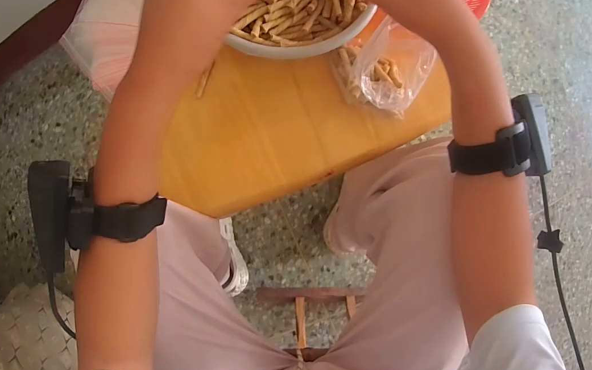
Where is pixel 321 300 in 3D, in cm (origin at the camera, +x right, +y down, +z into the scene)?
(6.1, 27.5, 79.9)

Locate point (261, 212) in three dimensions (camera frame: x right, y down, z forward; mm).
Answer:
(-80, 63, 801)

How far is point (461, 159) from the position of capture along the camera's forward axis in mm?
245

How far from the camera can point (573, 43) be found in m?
0.833

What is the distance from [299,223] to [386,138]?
457 millimetres

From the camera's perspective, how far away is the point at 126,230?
0.212 m

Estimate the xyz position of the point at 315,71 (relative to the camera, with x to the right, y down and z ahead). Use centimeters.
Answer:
(2.1, -12.5, 37.3)

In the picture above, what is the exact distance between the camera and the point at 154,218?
23.1 centimetres

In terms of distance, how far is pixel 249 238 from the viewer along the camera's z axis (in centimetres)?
80.5

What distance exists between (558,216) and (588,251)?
237 millimetres

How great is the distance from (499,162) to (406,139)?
16.8 centimetres

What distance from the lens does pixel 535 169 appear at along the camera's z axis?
24.2 cm

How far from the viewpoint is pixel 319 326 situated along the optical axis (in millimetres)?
810

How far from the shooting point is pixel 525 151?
0.240m

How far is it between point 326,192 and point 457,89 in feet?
1.942

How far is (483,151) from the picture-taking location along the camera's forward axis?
0.752 feet
